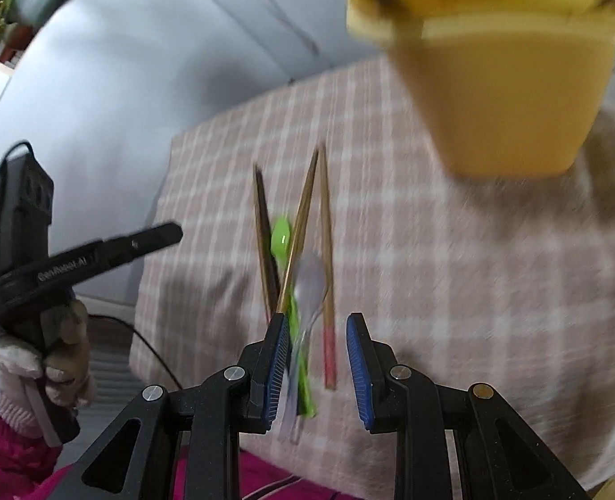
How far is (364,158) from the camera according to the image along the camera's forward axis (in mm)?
225

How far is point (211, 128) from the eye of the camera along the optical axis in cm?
38.5

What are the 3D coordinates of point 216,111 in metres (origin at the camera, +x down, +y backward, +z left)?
(-0.273, -0.472, 0.182)

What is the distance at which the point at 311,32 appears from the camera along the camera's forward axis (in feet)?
1.21

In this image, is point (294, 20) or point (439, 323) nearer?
point (439, 323)

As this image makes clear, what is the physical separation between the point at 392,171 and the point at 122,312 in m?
0.58

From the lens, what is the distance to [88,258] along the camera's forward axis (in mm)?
129

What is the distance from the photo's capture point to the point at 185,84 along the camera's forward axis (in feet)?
1.32

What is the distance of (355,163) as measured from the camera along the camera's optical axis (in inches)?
8.98

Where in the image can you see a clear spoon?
(311, 284)

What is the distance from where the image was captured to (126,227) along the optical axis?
1.440ft

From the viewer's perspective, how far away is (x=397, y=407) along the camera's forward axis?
0.214 ft

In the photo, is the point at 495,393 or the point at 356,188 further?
the point at 356,188

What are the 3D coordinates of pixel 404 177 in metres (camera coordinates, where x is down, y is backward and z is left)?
(-0.057, -0.199, -0.075)

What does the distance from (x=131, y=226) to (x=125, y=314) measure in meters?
0.20

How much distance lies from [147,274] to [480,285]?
0.43 metres

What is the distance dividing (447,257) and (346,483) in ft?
0.60

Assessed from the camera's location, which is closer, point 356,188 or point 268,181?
point 356,188
